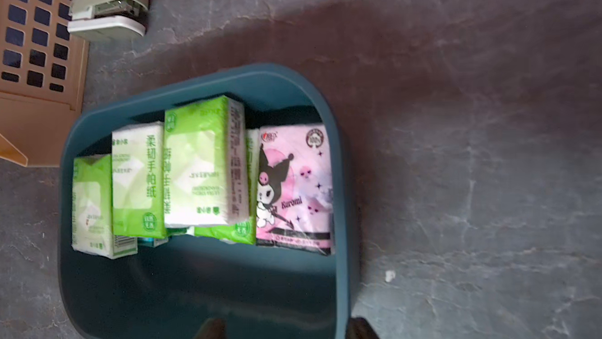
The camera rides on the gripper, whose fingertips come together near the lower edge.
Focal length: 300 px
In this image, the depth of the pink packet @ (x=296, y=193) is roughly 7.1 inches.
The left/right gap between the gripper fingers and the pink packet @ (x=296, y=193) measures 0.3 inches to the right.
